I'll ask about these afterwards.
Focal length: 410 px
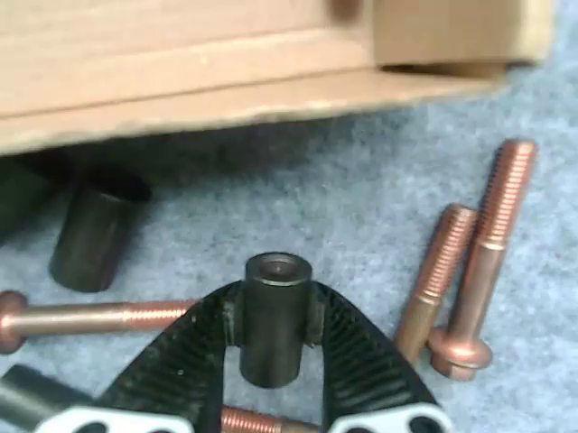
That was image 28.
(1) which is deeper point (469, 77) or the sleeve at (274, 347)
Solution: The sleeve at (274, 347).
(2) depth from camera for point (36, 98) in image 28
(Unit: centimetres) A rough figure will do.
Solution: Around 11 cm.
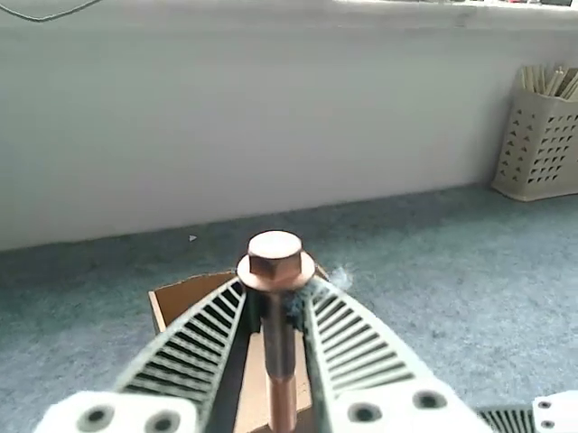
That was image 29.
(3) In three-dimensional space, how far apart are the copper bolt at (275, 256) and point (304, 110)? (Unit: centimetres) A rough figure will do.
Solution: Around 42 cm.
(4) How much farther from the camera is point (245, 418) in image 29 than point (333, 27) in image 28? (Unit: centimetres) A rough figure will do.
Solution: 19 cm.
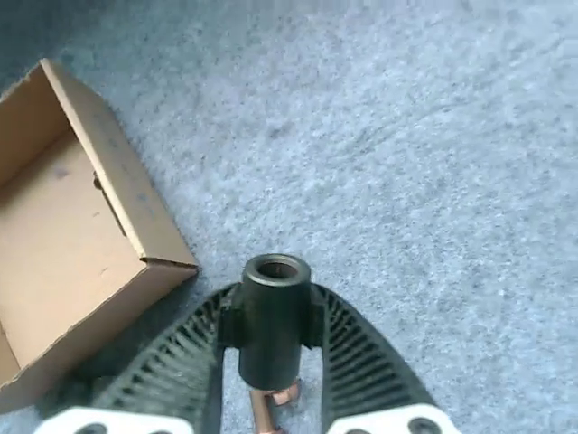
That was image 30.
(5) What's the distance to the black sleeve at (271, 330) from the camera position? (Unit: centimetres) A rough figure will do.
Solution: Around 11 cm.
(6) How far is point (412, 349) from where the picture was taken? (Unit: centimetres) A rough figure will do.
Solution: Around 21 cm.
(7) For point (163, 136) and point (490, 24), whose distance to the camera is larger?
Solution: Point (163, 136).
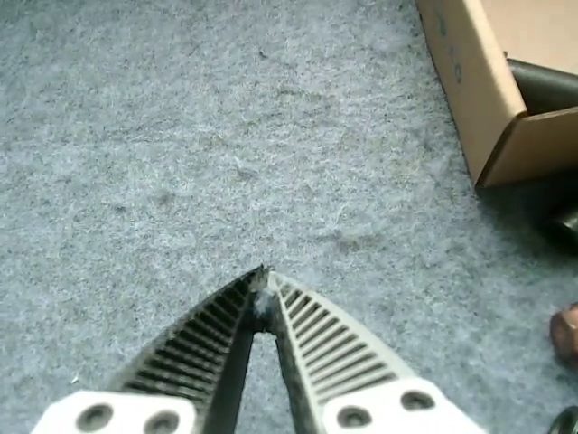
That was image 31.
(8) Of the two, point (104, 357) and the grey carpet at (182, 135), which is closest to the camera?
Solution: Point (104, 357).
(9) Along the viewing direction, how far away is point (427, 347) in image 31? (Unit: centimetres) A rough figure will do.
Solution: Around 15 cm.
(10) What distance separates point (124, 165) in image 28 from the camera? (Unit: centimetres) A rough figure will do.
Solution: Around 11 cm.
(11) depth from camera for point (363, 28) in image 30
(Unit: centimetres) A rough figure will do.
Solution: Around 25 cm.
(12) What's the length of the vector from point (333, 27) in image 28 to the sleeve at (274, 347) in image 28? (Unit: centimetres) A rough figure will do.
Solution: Around 8 cm.
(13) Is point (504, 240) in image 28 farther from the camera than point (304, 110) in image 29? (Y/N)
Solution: N.
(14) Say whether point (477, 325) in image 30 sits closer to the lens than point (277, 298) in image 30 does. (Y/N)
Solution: N.
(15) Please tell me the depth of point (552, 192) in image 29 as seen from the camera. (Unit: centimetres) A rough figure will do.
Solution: Around 64 cm.
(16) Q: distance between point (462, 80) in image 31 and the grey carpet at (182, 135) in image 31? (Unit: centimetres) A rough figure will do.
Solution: Around 13 cm.
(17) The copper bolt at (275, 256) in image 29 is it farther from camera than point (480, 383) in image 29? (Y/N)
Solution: N.
